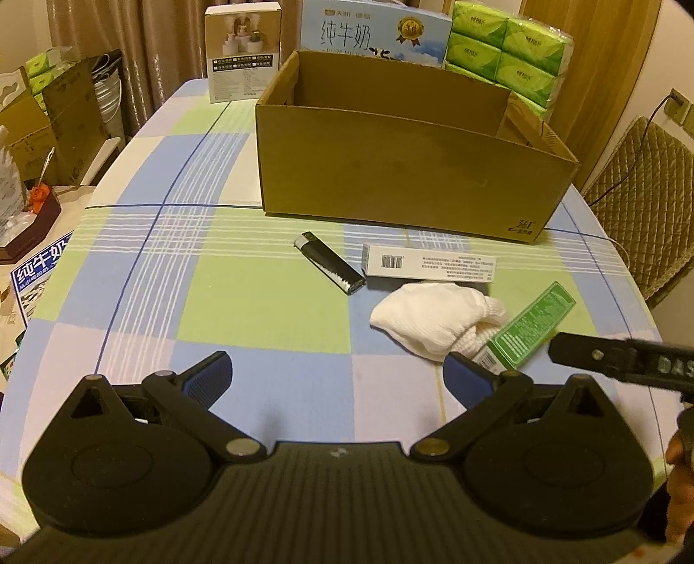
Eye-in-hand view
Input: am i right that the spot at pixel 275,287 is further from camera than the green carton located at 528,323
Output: Yes.
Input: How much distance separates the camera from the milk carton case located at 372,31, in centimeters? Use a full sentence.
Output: Relative to the camera, the milk carton case located at 372,31 sits at a depth of 46.1 cm.
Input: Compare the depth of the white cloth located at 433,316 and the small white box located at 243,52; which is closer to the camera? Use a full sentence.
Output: Of the two, the white cloth located at 433,316 and the small white box located at 243,52, the one nearest the camera is the white cloth.
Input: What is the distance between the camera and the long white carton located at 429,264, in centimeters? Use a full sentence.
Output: The long white carton located at 429,264 has a depth from the camera of 28.0 cm.
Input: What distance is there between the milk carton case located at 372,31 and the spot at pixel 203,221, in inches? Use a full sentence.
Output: The distance separating the milk carton case located at 372,31 and the spot at pixel 203,221 is roughly 18.0 in.
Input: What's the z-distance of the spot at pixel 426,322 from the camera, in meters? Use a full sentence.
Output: The spot at pixel 426,322 has a depth from the camera of 0.236 m.
